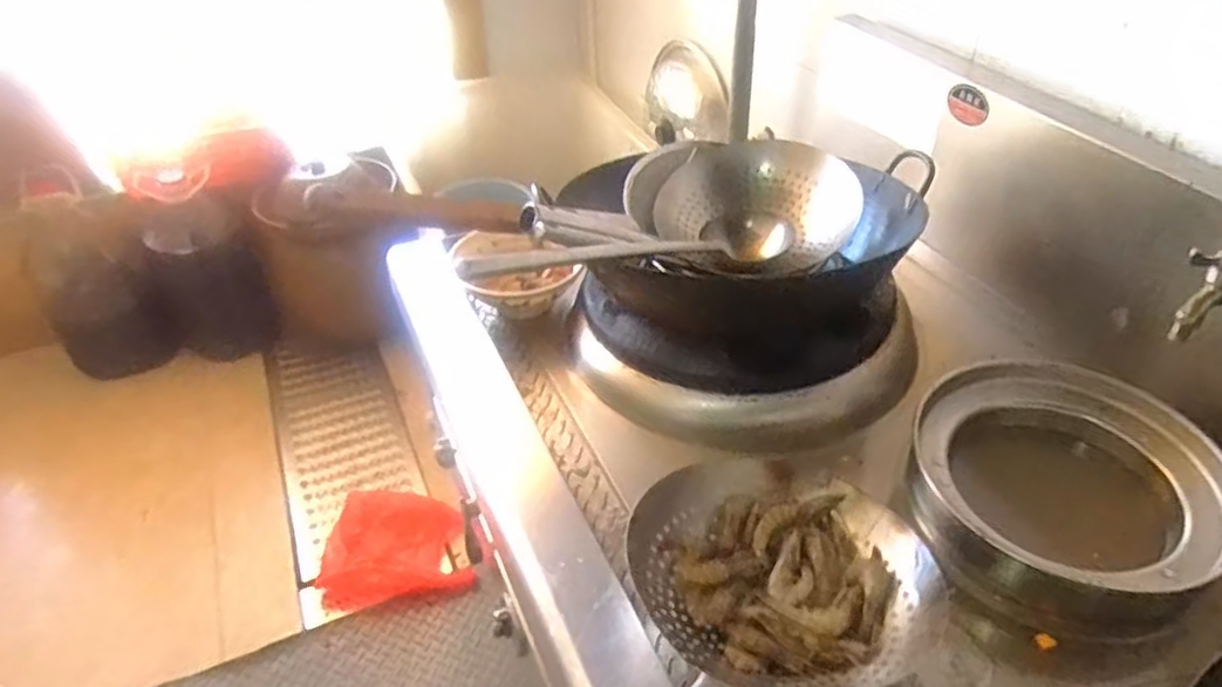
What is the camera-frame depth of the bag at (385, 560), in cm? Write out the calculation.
Edges: (314, 580), (475, 580)
Actual span parallel to the image plane ≈ 34.1 cm
Span in the image = 475 − 314 = 161 px
Focal length ≈ 780 px
Distance from the camera = focal length × actual span / span in the image = 780 × 34.1 / 161 = 165.2 cm
